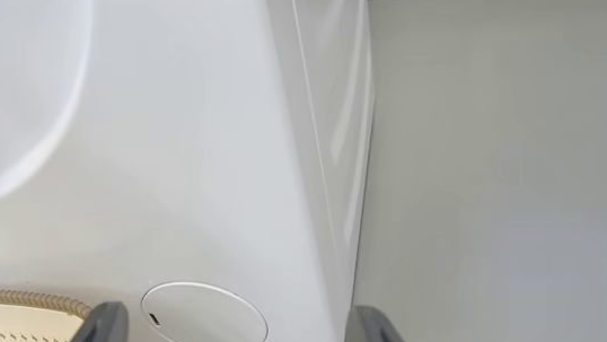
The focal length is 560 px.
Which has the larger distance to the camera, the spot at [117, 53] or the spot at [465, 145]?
Looks like the spot at [465, 145].
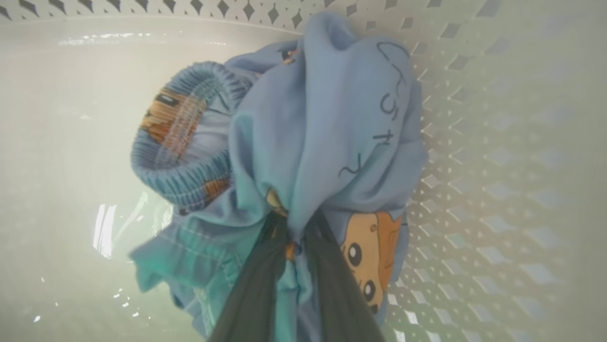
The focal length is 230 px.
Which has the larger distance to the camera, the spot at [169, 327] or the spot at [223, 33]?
Looks like the spot at [169, 327].
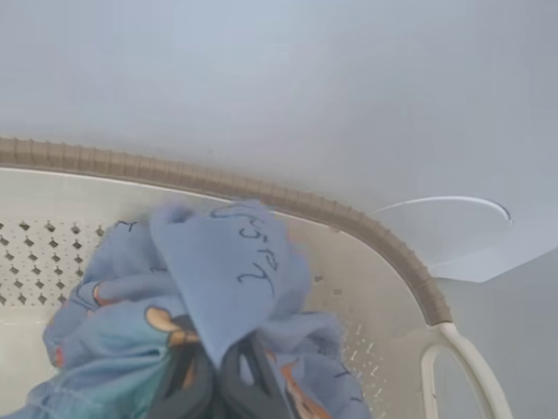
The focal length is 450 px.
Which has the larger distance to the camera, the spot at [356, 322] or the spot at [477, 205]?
Looks like the spot at [477, 205].
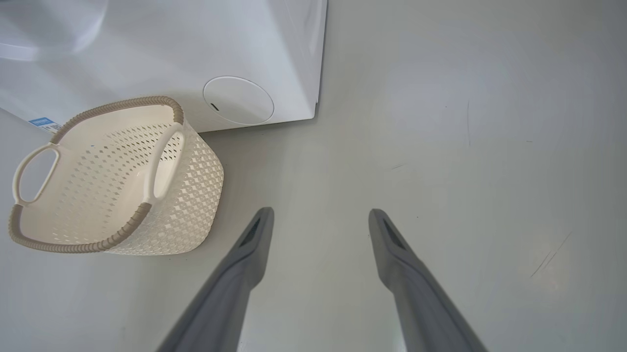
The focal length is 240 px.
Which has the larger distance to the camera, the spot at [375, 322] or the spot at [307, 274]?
Looks like the spot at [307, 274].
